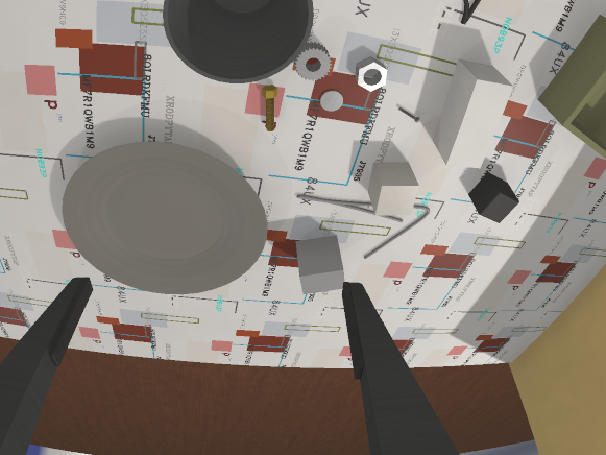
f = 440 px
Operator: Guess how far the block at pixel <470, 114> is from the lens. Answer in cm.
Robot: Somewhere near 37.2 cm.
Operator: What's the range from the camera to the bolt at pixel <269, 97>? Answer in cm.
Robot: About 38.1 cm.
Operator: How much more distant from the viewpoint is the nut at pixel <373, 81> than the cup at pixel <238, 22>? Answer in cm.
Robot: Around 6.4 cm deeper.
